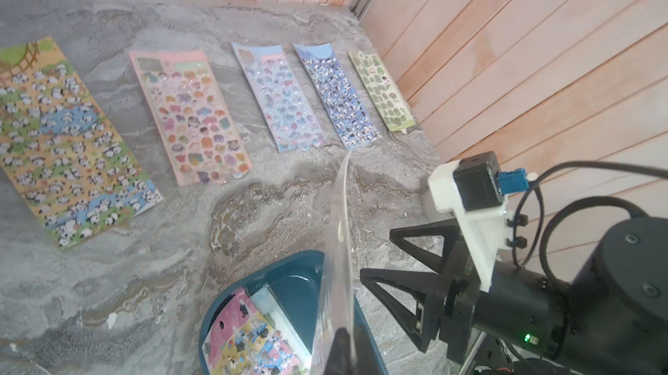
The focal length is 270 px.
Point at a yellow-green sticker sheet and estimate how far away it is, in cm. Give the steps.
Pixel: (389, 101)
Endpoints: (361, 51), (404, 128)
Size in pixels = sqrt((404 - 361)^2 + (128 - 51)^2) = 88 px
Actual size ≈ 19.2 cm
Depth = focal length * actual size / size in pixels = 270 * 19.2 / 88 = 58.9 cm
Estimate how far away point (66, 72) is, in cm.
31.0
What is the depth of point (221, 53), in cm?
43.2
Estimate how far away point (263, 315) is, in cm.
31.5
